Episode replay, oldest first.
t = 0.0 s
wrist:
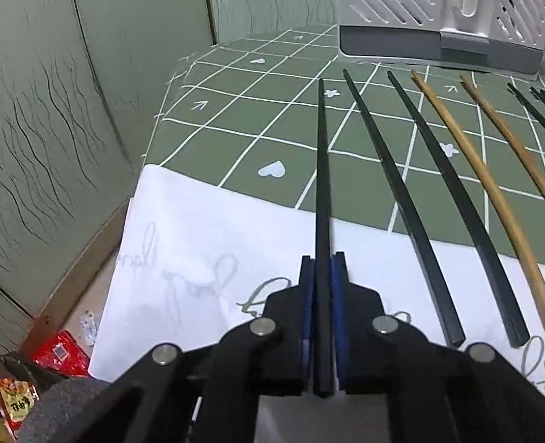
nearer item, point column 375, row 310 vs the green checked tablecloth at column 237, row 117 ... point column 375, row 310
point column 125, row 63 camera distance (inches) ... 24.4
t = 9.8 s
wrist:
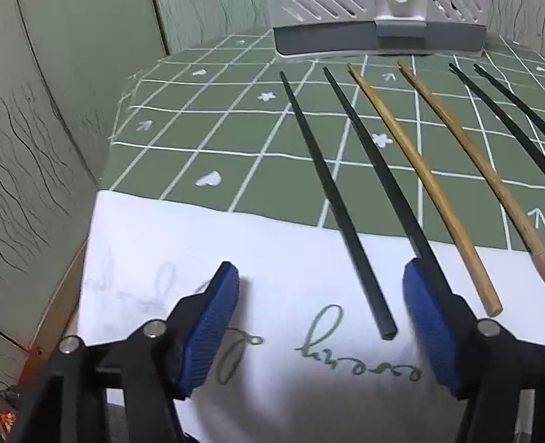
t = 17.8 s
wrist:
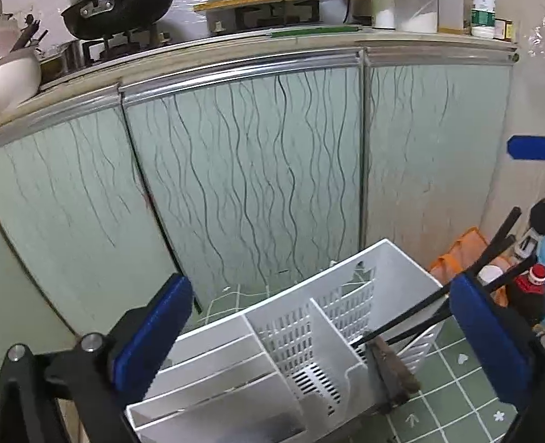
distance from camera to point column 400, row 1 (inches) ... 19.9
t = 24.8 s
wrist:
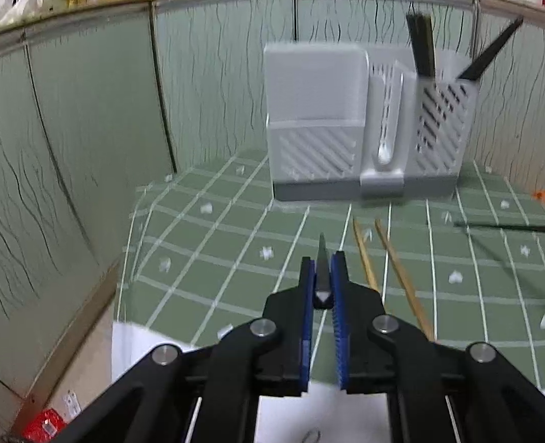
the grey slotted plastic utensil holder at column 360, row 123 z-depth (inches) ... 12.0
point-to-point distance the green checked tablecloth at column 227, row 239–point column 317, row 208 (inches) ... 4.5
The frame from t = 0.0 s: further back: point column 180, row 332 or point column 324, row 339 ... point column 180, row 332
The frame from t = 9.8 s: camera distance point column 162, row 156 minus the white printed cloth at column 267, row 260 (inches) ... 2.8
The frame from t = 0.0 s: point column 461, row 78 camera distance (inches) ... 9.2
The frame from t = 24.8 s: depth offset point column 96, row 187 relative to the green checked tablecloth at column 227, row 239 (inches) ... 15.4
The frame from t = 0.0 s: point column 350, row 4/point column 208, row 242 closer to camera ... point column 208, row 242
